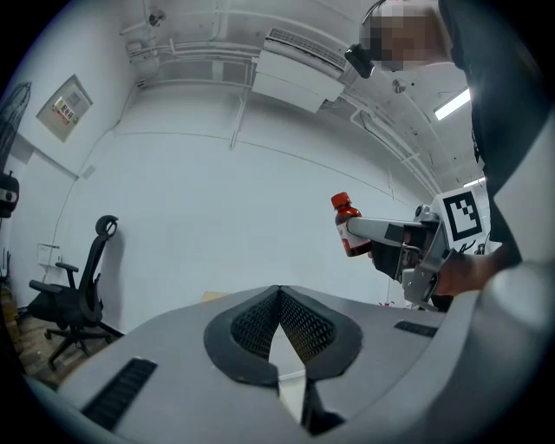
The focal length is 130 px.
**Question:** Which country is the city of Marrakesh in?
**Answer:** Marrakesh is in Morocco.

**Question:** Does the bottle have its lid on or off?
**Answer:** Lid on

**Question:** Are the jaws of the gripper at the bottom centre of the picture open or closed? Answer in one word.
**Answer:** Closed

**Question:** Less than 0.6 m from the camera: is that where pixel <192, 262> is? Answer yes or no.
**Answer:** No

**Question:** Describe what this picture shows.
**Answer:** A fisheye view in a white-walled room shows a gripper's dark textured jaws in the foreground, a person at the right with a second gripper device holding a reddish-brown bottle, and a black office chair at the left.

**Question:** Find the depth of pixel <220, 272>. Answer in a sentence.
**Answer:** Pixel <220, 272> sits 0.932 m from the camera.

